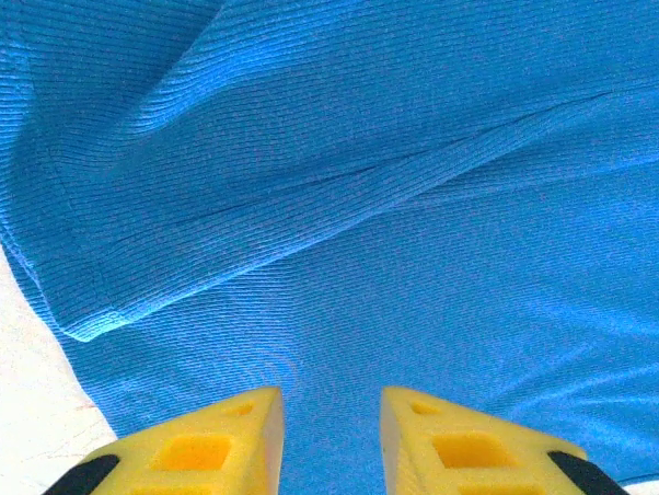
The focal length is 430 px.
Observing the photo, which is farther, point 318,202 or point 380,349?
point 380,349

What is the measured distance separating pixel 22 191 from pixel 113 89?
40mm

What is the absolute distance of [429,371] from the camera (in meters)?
0.19

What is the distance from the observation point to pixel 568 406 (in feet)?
0.71

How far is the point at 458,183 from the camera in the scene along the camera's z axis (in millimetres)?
142

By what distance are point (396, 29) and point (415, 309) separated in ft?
0.32

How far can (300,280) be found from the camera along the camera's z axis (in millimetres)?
151

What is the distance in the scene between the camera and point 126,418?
17.0 cm

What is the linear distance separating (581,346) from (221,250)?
165 millimetres

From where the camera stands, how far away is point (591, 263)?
0.17 meters

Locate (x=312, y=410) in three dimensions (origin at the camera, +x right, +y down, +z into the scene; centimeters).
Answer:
(-0.7, 7.1, 18.7)

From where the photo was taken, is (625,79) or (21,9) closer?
(21,9)

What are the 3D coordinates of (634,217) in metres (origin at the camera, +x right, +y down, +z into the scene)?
(0.113, -0.011, 0.158)

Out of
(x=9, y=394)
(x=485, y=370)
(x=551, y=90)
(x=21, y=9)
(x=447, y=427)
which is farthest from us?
(x=485, y=370)

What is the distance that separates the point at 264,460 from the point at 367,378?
0.382 feet

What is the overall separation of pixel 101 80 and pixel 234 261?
0.200ft

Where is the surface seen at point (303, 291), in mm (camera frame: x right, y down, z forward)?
(-9, 16, 153)

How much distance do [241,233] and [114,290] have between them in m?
0.04

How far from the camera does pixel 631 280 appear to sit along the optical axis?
17.6 centimetres

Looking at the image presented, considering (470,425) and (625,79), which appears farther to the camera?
(625,79)

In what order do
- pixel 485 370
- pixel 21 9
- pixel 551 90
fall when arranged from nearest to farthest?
pixel 21 9 → pixel 551 90 → pixel 485 370

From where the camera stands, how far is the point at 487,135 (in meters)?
0.13

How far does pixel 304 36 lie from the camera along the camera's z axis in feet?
0.36
